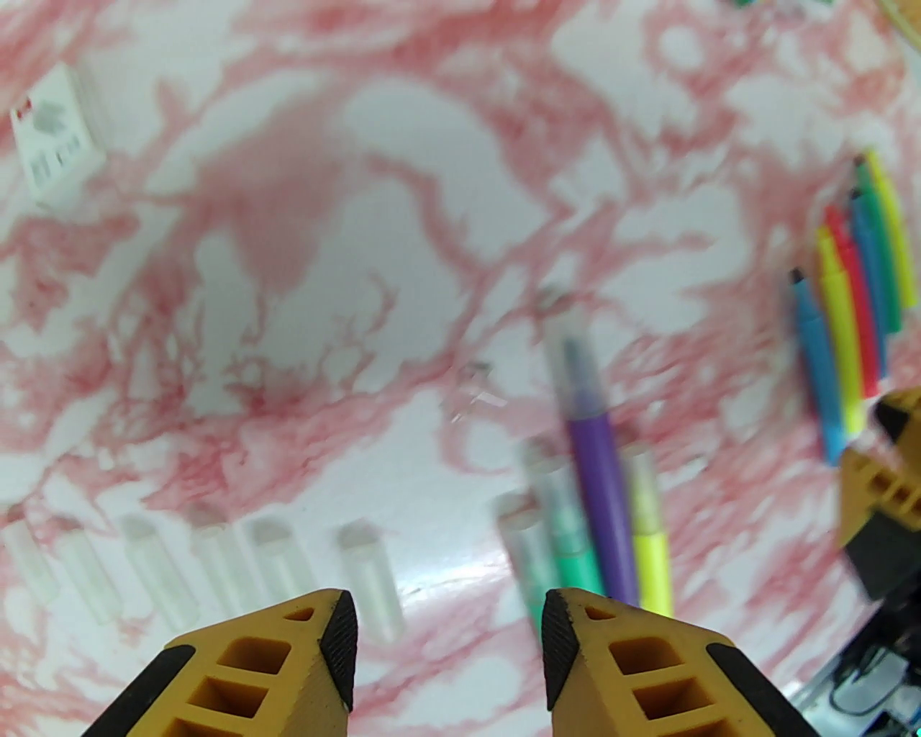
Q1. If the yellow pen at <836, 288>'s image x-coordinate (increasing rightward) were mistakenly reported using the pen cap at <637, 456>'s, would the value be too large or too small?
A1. Too small.

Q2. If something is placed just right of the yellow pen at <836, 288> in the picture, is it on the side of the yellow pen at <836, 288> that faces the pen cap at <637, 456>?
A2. No.

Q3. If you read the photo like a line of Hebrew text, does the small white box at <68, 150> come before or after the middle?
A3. After.

